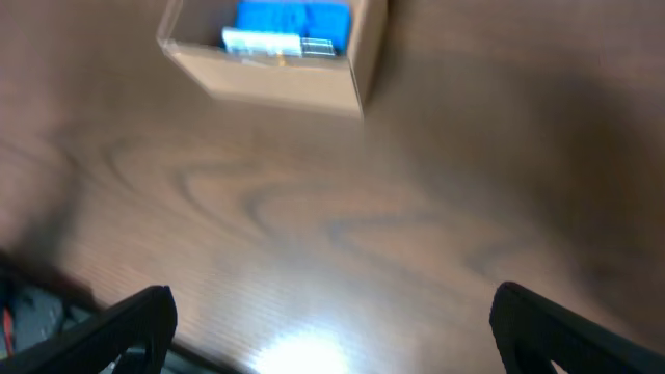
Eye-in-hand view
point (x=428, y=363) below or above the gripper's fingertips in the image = below
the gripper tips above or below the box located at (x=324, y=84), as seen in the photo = below
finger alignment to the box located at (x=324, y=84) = left 0.6 centimetres, then up 2.6 centimetres
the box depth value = 31.6 centimetres
